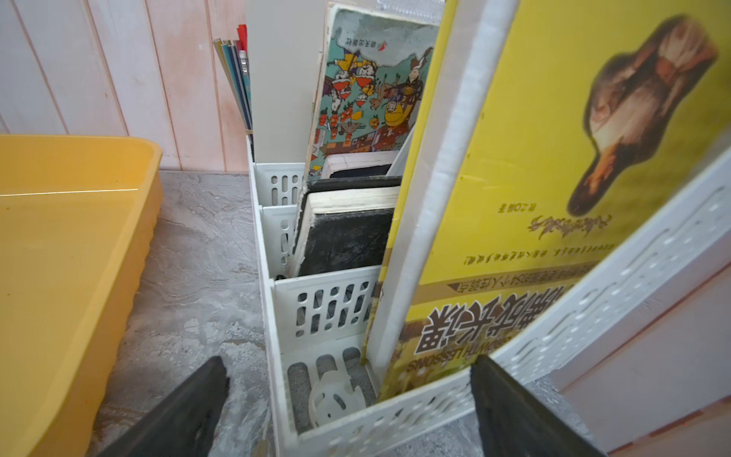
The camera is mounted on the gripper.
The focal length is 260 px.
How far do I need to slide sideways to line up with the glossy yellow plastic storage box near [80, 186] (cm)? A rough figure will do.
34 cm to the left.
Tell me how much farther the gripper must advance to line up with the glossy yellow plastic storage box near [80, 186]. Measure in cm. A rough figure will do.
24 cm.
